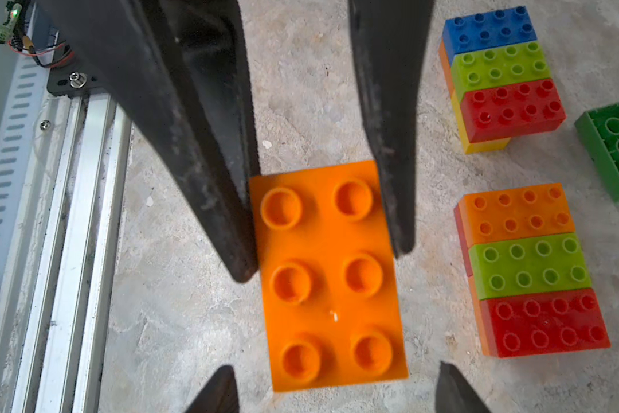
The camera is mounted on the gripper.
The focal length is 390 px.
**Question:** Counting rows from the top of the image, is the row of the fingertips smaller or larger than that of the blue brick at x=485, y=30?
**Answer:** Larger.

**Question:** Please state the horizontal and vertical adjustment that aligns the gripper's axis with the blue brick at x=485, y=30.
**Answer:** 12.1 cm right, 3.8 cm up.

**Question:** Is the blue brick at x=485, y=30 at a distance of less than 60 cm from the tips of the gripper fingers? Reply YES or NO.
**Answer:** YES.

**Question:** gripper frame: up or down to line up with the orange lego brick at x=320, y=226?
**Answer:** Up.

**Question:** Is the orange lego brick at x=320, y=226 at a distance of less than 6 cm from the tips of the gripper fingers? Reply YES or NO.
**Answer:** YES.

